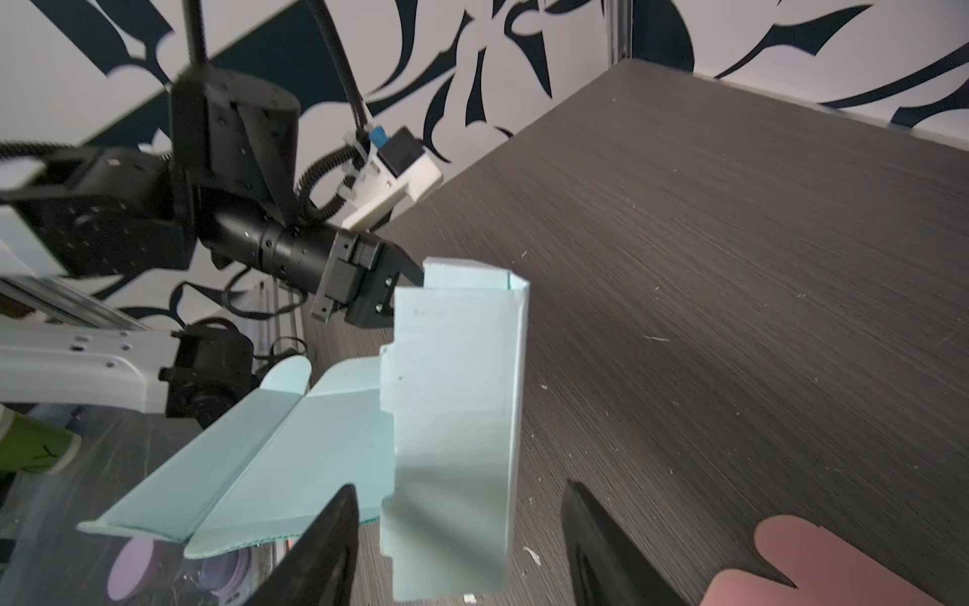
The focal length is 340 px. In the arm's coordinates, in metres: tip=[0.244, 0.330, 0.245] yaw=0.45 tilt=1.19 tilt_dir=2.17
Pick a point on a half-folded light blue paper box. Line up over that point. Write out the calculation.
Half-folded light blue paper box: at (455, 393)
Spot straight below the gripper: (471, 508)
Offset right in the image ≈ 0.005 m, ignoring height (the point only appears left of the landing spot because of the viewpoint)
Offset up in the image ≈ 0.022 m
Image right, in the arm's axes = (cos(yaw), sin(yaw)) = (cos(0.45), sin(0.45)) = (0.900, 0.435)
Image up, in the arm's axes = (-sin(yaw), cos(yaw)) = (-0.435, 0.900)
Move = offset right × image right + offset up × image up = 0.005 × (0.900, 0.435) + 0.022 × (-0.435, 0.900) = (-0.005, 0.022) m
Goal = tip + move = (0.244, 0.330) + (-0.005, 0.022) = (0.239, 0.352) m
Length of the move = √((-0.005)² + 0.022²) = 0.023 m
Lined up already (within 0.02 m)? 0.023 ≥ 0.02, so no
